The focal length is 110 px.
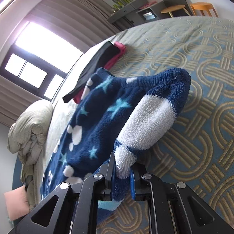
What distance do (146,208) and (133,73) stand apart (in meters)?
0.277

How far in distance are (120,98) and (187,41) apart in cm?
21.2

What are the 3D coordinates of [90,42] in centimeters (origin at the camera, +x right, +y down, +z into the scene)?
(-55.0, -153.4, 188.0)

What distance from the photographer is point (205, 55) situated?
130mm

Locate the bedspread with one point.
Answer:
(221, 107)

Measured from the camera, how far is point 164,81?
12.5 cm

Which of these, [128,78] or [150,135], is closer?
[150,135]

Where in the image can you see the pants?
(104, 115)

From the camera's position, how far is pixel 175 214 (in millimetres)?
42

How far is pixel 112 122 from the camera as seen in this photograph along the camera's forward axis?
0.169 metres

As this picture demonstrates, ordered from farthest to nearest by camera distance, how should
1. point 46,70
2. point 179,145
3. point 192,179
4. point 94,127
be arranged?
point 46,70
point 94,127
point 179,145
point 192,179

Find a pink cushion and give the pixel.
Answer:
(15, 203)

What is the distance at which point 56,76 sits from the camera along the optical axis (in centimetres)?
206.5

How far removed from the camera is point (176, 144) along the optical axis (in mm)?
120

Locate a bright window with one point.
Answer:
(37, 54)

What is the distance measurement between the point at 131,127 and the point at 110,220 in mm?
166

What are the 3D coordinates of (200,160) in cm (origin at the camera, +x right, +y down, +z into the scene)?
(9.2, 4.6, 9.1)

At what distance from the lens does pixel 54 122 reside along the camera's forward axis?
69.4 cm

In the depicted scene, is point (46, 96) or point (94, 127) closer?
point (94, 127)

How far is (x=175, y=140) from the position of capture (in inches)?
4.86

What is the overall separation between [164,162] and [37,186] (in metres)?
0.947
